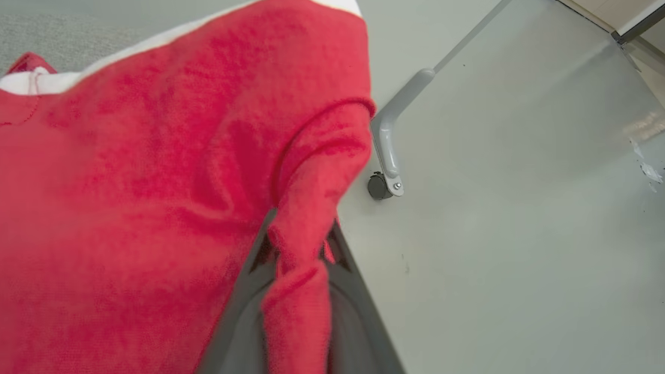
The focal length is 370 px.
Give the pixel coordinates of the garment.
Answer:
[90,203]

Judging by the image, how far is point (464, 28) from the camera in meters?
0.712

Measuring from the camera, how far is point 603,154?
1.873 meters

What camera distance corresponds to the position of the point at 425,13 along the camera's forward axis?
65.8 centimetres

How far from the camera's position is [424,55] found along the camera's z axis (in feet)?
2.482

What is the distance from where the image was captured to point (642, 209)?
6.085 feet

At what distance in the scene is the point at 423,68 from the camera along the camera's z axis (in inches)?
31.01

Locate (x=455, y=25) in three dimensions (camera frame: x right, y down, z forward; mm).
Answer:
(222, -295, 702)

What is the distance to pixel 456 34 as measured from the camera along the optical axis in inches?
28.38

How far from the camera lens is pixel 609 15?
10.781 feet
